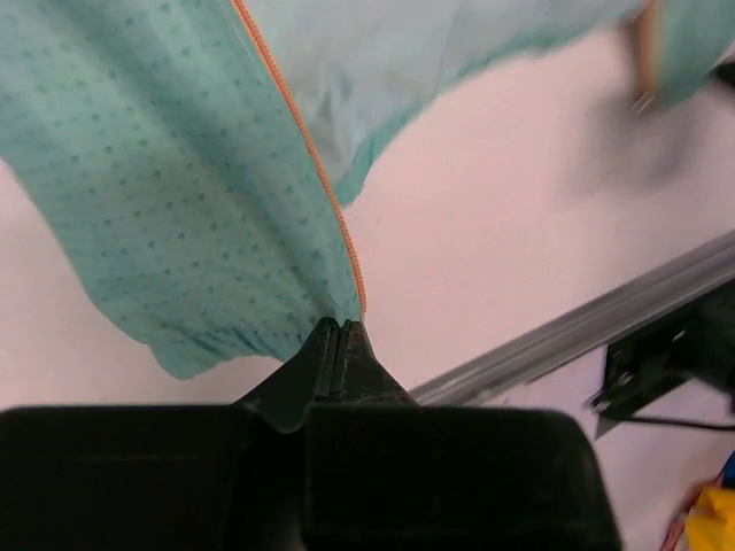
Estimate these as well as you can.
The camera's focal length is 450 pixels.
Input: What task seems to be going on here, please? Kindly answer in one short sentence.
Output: The gripper seems to be handling a piece of cloth, perhaps to move or fold it.
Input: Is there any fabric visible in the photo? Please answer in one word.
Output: Yes
Input: Find out if the point at x=445, y=214 is farther than 21 cm from the camera
Write 1 for yes and 0 for no.
Output: 1
Input: What depth does the camera see the point at x=439, y=184 at?
Output: 27 cm
Input: From this vantage point, how far off is the point at x=577, y=288?
Output: 36 cm
Input: Depth reading at the metal rail at x=574, y=332?
Output: 38 cm
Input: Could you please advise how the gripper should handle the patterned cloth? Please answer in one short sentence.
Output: Grip it gently by the edge and move it slowly so that it doesn't snag or bunch up.
